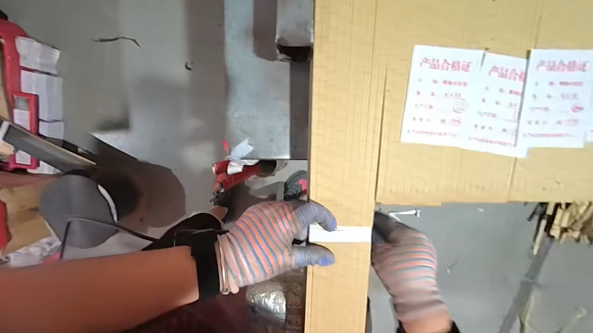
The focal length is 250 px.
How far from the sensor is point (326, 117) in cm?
29.0

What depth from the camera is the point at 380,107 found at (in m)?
0.284

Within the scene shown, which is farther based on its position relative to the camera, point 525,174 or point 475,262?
point 475,262

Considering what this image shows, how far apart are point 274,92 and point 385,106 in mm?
148

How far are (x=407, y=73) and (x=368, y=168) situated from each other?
0.375 feet

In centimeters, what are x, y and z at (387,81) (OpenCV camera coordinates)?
(10.1, -9.5, 27.8)

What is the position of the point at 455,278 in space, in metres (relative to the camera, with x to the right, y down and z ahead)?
(0.779, 0.547, 1.221)

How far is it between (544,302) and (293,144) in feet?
5.229

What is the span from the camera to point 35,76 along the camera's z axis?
43.20 inches

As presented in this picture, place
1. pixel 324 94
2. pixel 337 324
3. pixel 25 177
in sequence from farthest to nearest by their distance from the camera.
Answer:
pixel 25 177, pixel 337 324, pixel 324 94

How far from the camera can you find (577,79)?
270 millimetres

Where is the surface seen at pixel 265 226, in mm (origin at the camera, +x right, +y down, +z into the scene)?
(-35, 68, 279)

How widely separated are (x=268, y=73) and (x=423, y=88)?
194 millimetres

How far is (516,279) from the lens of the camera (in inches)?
48.62

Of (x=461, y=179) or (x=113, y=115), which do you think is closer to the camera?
(x=461, y=179)

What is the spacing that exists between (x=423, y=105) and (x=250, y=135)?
0.223m

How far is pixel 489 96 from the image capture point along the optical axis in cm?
27.8

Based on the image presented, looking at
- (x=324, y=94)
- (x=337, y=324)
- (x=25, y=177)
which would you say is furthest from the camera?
(x=25, y=177)

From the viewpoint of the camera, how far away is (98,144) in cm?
117.9

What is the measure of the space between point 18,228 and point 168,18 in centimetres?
112.0

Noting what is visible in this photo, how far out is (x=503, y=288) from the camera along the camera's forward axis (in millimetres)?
1277

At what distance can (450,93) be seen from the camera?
0.916 ft

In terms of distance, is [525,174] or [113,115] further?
[113,115]
